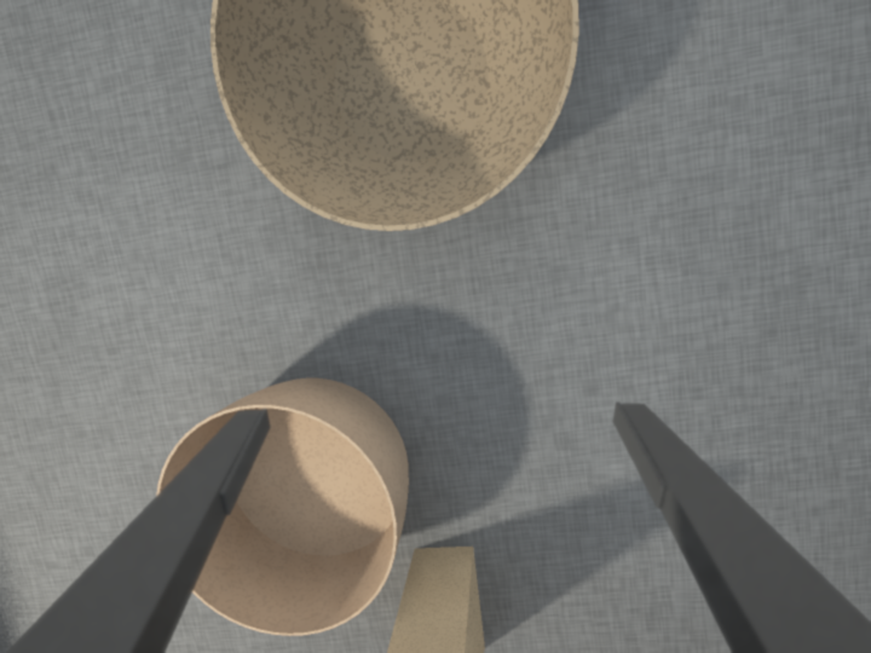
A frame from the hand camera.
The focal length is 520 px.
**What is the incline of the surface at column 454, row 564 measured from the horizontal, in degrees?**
90°

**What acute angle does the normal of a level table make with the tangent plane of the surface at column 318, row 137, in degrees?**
45°

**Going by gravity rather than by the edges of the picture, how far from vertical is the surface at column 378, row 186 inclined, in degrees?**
44°

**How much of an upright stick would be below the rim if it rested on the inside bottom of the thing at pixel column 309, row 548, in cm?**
7.5 cm

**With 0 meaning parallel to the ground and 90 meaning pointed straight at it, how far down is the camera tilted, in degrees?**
78°

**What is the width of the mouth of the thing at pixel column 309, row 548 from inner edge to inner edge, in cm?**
15.2 cm

